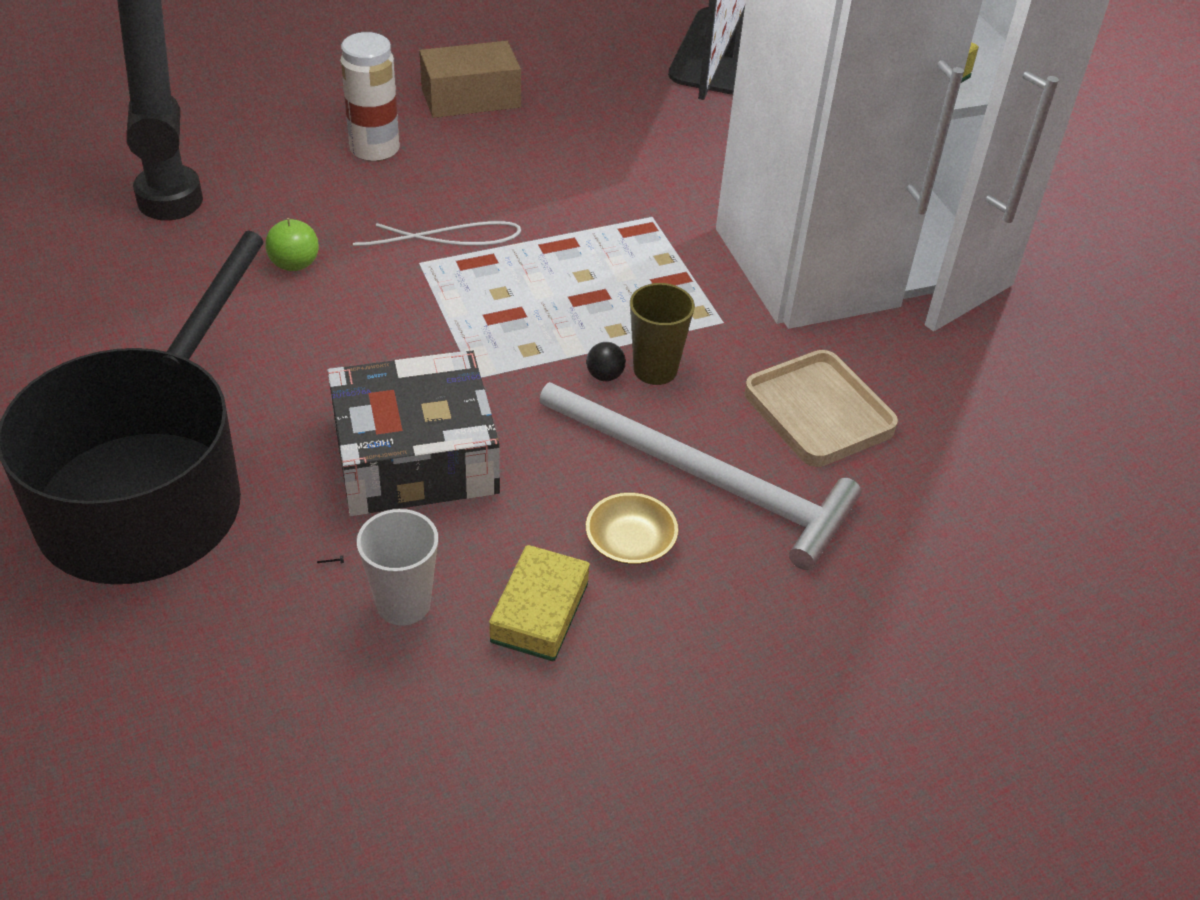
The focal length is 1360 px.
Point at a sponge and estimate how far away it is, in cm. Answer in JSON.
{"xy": [539, 603], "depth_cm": 121.5}
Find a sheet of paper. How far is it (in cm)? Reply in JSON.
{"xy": [556, 293], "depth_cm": 156.7}
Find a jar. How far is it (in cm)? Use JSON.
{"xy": [370, 96], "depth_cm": 165.9}
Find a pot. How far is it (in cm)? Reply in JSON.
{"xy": [129, 450], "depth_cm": 135.9}
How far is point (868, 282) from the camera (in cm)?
152.7
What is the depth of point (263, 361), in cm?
146.4
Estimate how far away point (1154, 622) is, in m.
1.272
